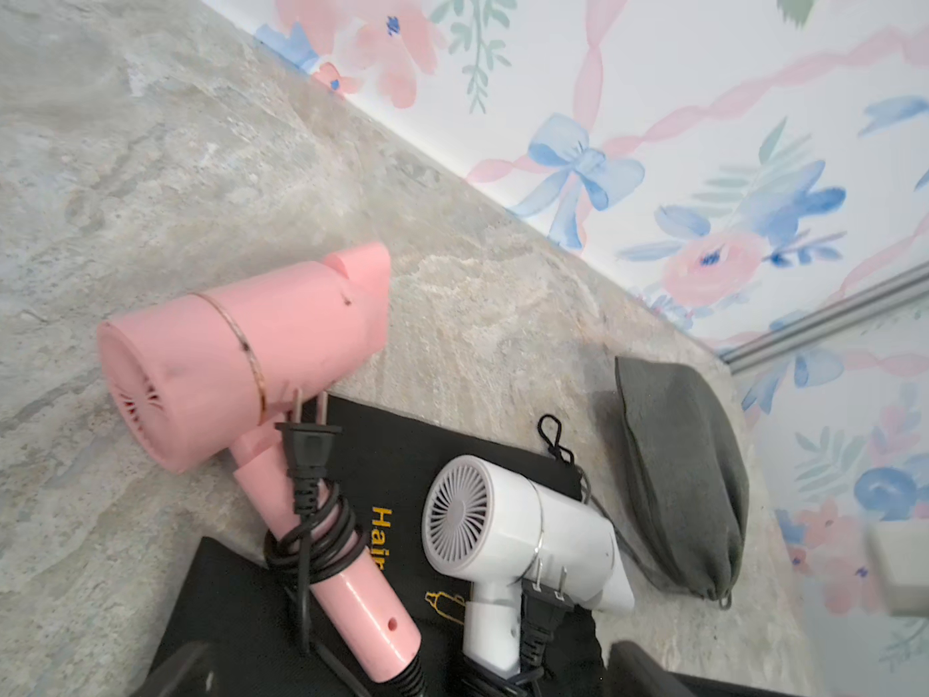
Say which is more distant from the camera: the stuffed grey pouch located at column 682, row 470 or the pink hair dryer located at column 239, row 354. The stuffed grey pouch, I'd say.
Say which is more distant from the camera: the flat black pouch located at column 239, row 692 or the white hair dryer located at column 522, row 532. The white hair dryer, I'd say.
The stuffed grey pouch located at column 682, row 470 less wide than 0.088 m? no
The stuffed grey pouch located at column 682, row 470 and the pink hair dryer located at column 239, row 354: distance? Roughly 0.404 m.
